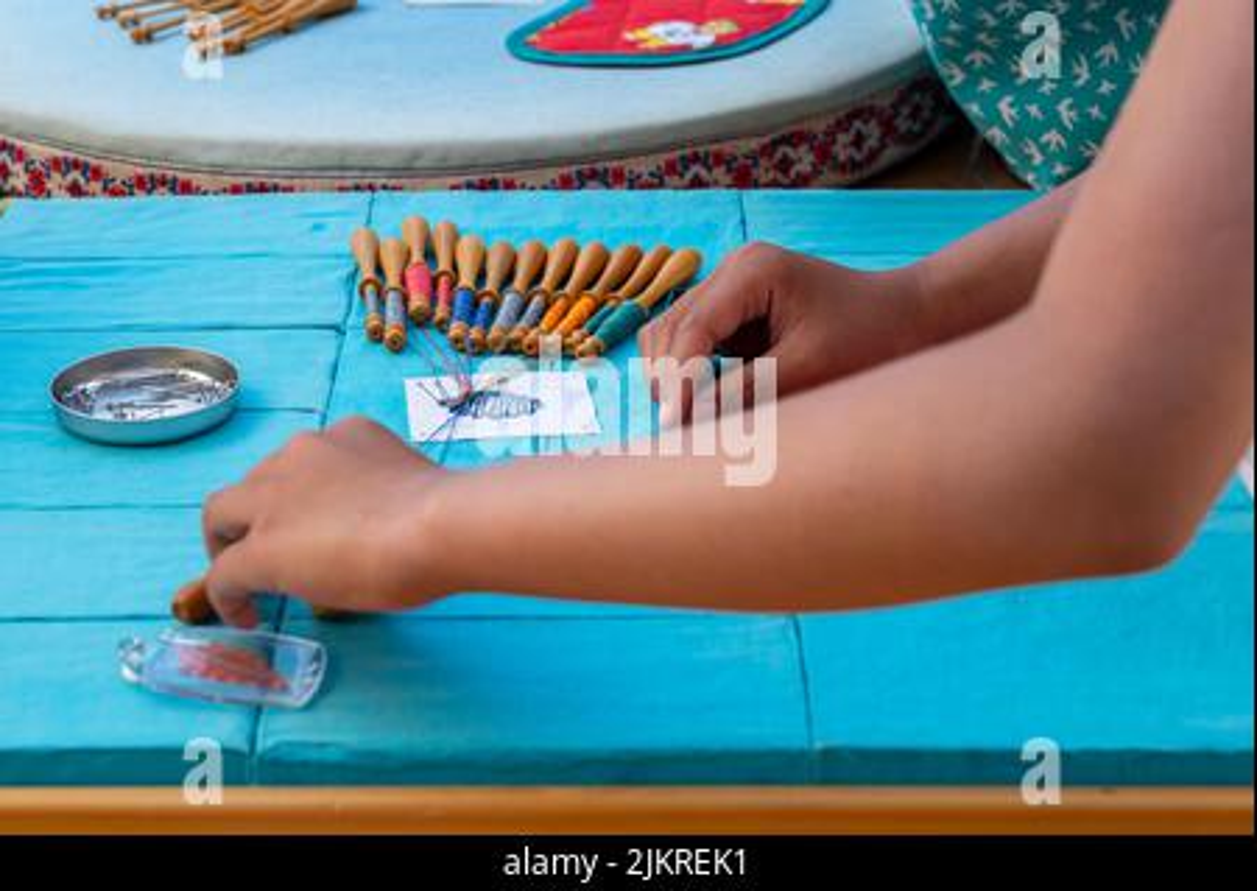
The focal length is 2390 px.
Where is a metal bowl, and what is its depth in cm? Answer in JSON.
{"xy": [146, 395], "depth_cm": 103.3}
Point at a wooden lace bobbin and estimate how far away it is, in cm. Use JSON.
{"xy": [641, 305], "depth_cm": 108.8}
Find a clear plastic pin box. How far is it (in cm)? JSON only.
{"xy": [227, 666], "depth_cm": 86.5}
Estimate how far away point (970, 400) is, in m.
0.67
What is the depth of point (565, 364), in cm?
106.3
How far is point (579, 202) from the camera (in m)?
1.23
